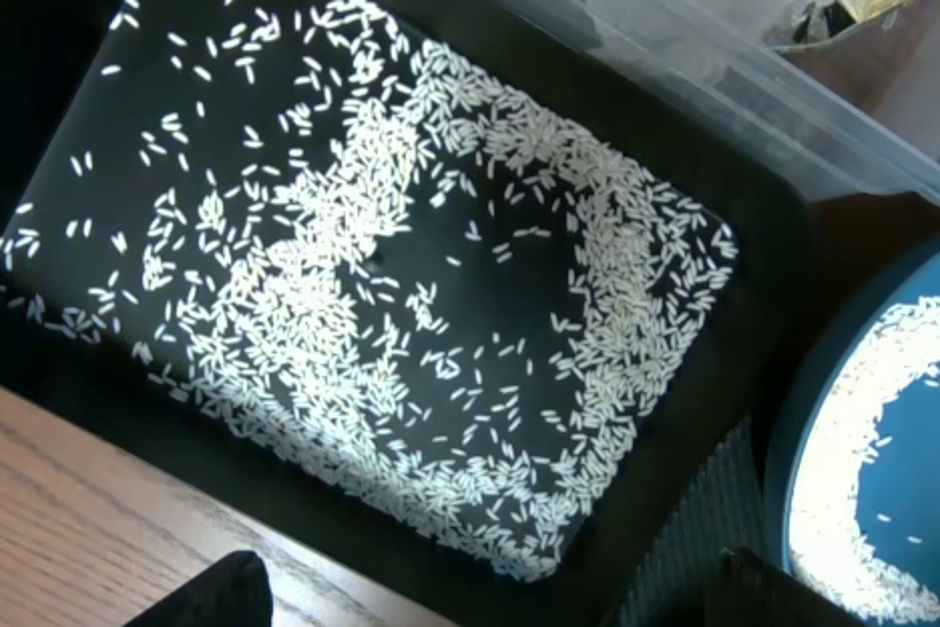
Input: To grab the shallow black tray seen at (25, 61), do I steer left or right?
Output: left
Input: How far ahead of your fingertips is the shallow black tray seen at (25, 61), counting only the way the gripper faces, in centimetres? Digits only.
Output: 16.9
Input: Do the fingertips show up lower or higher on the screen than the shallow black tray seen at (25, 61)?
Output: lower
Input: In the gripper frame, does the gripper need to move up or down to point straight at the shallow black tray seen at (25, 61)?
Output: up
